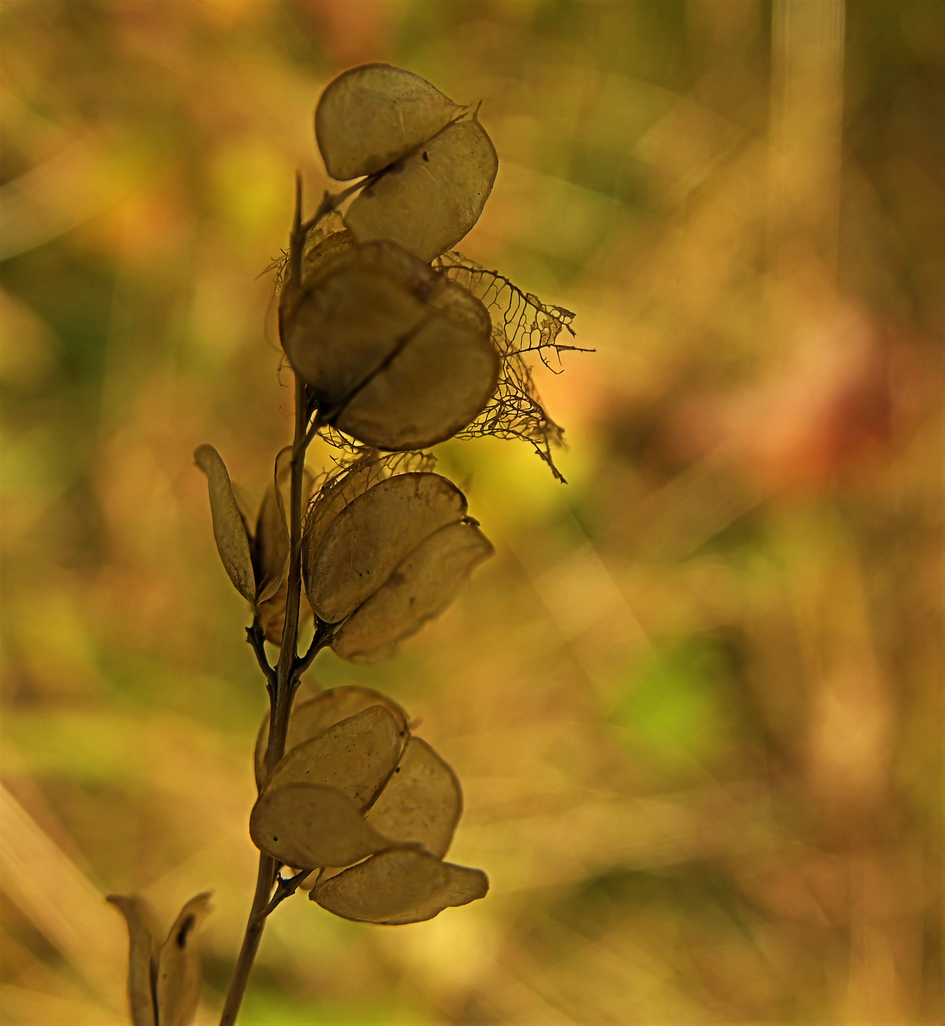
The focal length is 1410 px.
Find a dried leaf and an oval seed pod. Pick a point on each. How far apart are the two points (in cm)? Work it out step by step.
Dried leaf: at (514, 352), depth ≈ 7.6 cm
Oval seed pod: at (391, 348), depth ≈ 6.5 cm
Offset in the image plane ≈ 0.6 cm
Depth offset = 7.6 - 6.5 = 1.1 cm
Straight-line distance = √(offset in the image plane² + depth offset²) = √(0.6² + 1.1²) = 1.3 cm
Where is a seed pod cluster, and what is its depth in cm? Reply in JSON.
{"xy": [378, 509], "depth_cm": 7.4}
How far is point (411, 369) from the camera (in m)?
0.065
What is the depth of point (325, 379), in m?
0.066
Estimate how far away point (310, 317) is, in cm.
6.4
